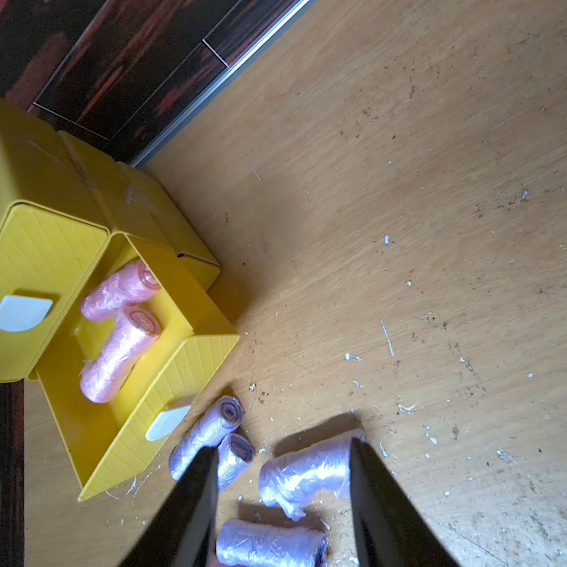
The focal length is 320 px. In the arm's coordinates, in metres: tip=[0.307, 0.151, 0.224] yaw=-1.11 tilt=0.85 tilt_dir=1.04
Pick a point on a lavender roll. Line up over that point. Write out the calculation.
Lavender roll: pixel (305, 471)
Where the gripper would land: (410, 395)
Gap right in the image ≈ -0.085 m
Gap up in the image ≈ -0.064 m
Image right, in the arm's axes = (cos(yaw), sin(yaw)) = (cos(-1.11), sin(-1.11)) = (0.445, -0.896)
Image up, in the arm's axes = (-sin(yaw), cos(yaw)) = (0.896, 0.445)
Move = gap right × image right + gap up × image up = -0.085 × (0.445, -0.896) + (-0.064) × (0.896, 0.445) = (-0.095, 0.048) m
Target = tip + move = (0.307, 0.151) + (-0.095, 0.048) = (0.212, 0.199) m
Distance to move = √((-0.095)² + 0.048²) = 0.106 m
Lined up already (within 0.02 m)? 0.106 ≥ 0.02, so no
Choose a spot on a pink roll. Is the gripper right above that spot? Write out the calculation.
Pink roll: pixel (135, 333)
Where the gripper would land: (410, 395)
Gap right in the image ≈ -0.228 m
Gap up in the image ≈ 0.047 m
Image right, in the arm's axes = (cos(yaw), sin(yaw)) = (cos(-1.11), sin(-1.11)) = (0.445, -0.896)
Image up, in the arm's axes = (-sin(yaw), cos(yaw)) = (0.896, 0.445)
Move = gap right × image right + gap up × image up = -0.228 × (0.445, -0.896) + 0.047 × (0.896, 0.445) = (-0.059, 0.225) m
Target = tip + move = (0.307, 0.151) + (-0.059, 0.225) = (0.248, 0.376) m
Distance to move = √((-0.059)² + 0.225²) = 0.233 m
Lined up (within 0.02 m)? 0.233 ≥ 0.02, so no
